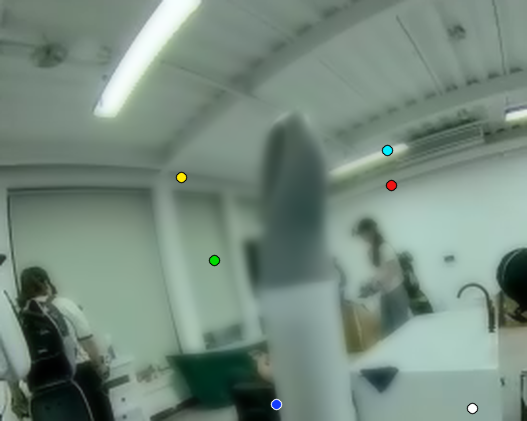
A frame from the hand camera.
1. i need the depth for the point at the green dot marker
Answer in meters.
3.98 metres.
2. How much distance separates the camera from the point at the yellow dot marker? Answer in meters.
3.88 metres.
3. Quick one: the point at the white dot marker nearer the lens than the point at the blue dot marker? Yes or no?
Yes.
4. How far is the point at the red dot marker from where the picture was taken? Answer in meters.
4.59 metres.
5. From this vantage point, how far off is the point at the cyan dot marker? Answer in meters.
3.58 metres.
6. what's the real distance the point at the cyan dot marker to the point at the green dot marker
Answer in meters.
2.63 metres.
